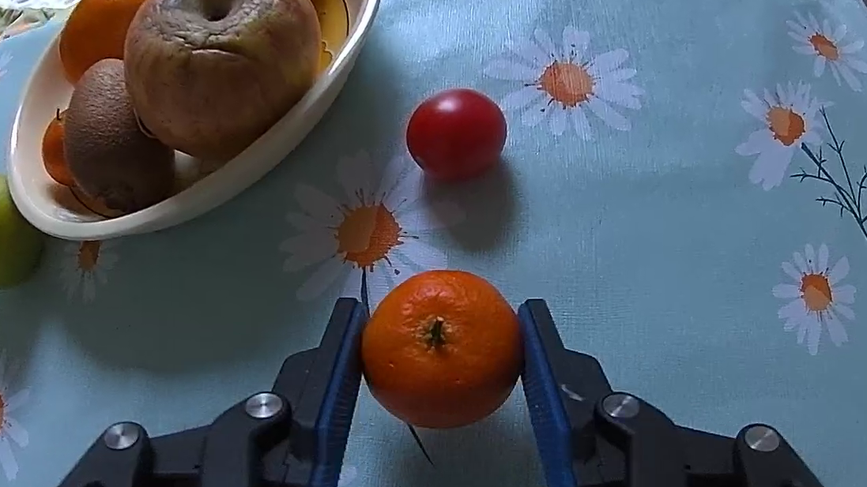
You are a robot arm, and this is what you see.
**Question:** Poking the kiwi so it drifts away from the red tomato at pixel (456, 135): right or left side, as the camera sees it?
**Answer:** Right.

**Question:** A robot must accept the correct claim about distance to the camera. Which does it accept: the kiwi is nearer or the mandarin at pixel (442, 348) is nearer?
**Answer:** The mandarin is nearer.

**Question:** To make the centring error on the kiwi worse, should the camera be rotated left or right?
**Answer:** Right.

